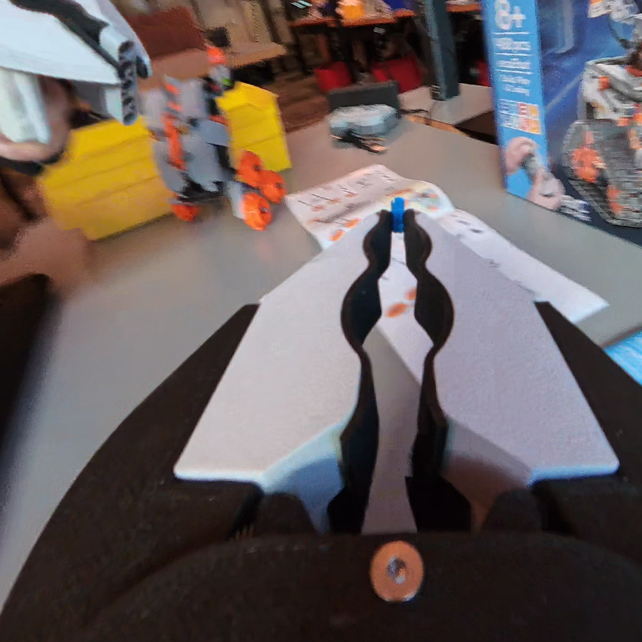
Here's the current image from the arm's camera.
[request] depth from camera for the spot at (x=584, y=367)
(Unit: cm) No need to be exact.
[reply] 7 cm
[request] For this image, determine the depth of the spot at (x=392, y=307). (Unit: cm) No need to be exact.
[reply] 32 cm
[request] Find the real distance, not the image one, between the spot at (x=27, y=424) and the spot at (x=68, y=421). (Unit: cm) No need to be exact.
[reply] 3 cm
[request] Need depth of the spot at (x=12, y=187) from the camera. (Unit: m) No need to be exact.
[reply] 1.54 m
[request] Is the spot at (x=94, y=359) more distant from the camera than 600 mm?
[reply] No
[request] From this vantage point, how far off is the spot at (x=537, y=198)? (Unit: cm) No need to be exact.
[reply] 35 cm
